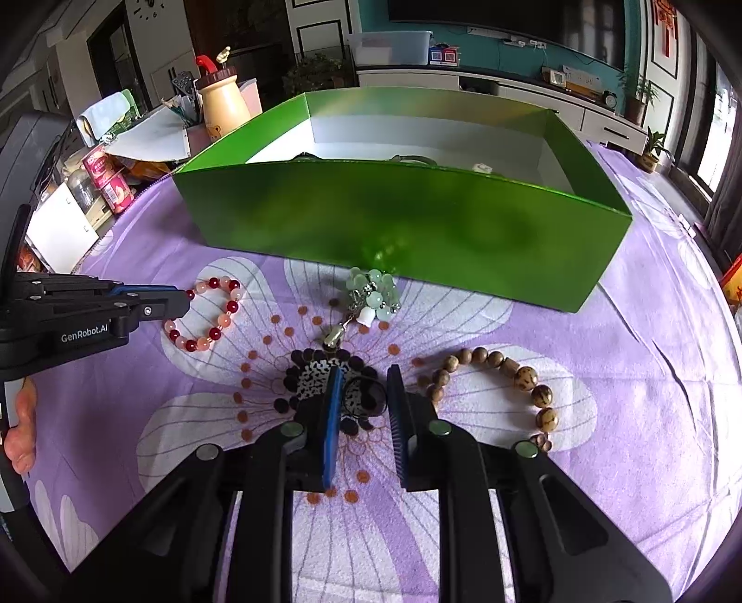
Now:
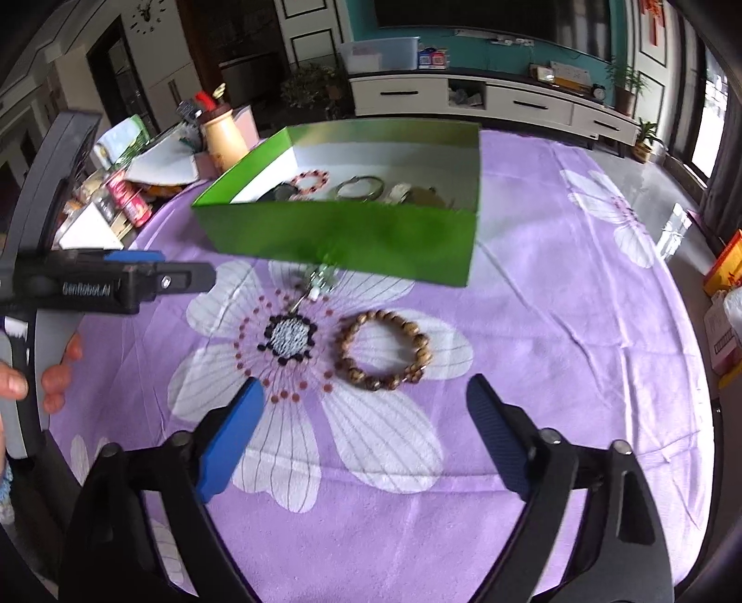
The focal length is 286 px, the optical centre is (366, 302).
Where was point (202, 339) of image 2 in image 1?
[183, 379]
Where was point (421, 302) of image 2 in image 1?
[527, 334]
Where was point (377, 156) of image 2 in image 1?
[422, 135]
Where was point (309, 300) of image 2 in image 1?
[356, 327]
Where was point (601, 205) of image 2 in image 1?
[660, 216]
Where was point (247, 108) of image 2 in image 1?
[252, 81]
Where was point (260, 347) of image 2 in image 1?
[279, 404]
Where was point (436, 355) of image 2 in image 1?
[558, 415]
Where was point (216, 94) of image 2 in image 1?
[219, 59]
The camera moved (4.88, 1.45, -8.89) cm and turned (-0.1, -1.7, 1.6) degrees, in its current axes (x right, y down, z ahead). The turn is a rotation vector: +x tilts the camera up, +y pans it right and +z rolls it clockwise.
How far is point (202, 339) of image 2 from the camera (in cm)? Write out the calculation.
Match in image 1: (183, 379)
Lens distortion: too large to triangulate
Estimated depth ≈ 23.2 cm
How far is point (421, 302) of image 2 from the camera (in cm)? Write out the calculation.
Match in image 1: (527, 334)
Lens distortion: too large to triangulate
Estimated depth ≈ 22.3 cm
